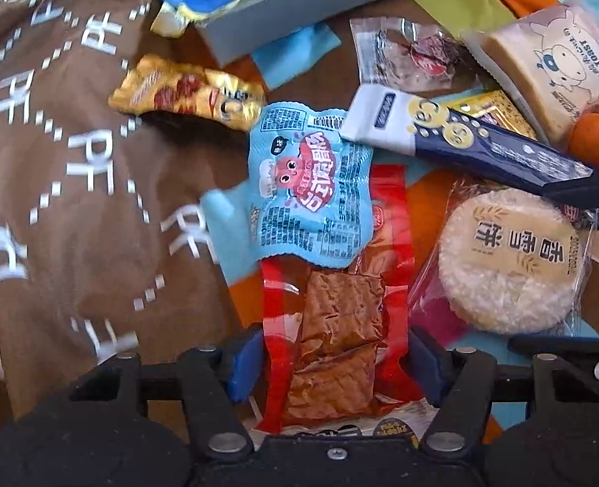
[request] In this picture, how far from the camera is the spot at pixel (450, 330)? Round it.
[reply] 15 cm
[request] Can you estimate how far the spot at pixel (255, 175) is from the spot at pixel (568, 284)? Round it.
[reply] 15 cm
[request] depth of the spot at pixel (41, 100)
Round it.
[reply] 16 cm
